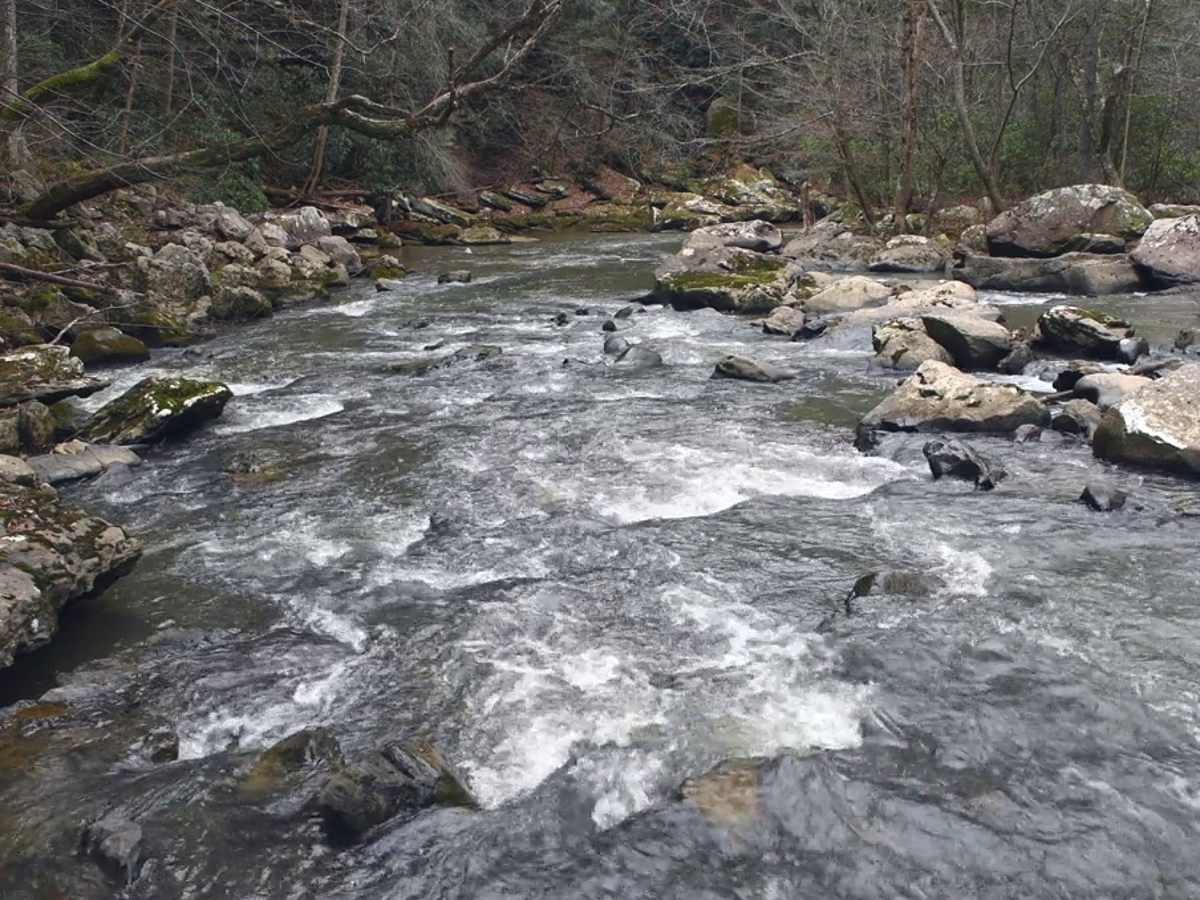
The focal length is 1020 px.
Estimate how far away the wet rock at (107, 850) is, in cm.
346.7
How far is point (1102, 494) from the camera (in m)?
6.520
